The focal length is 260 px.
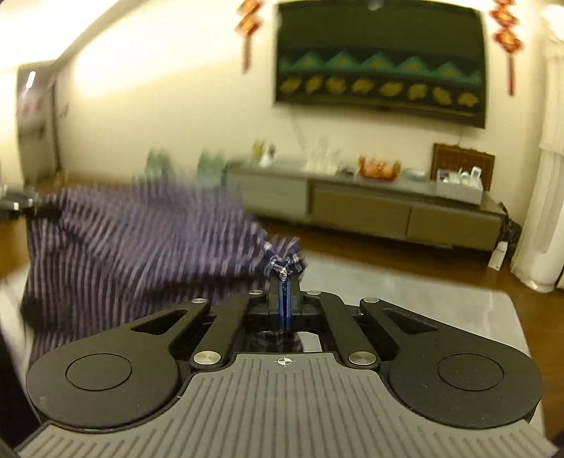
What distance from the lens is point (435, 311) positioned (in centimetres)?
47.7

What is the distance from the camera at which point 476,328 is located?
42.0 cm
